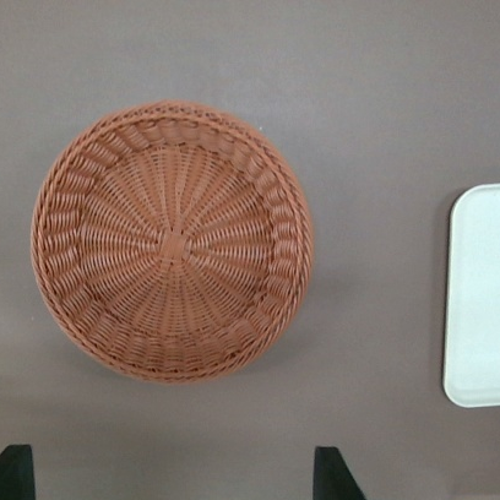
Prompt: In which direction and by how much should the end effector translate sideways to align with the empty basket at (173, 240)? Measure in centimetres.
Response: Left by 3.0 centimetres.

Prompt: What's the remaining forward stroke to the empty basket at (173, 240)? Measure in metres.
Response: 0.384 metres.

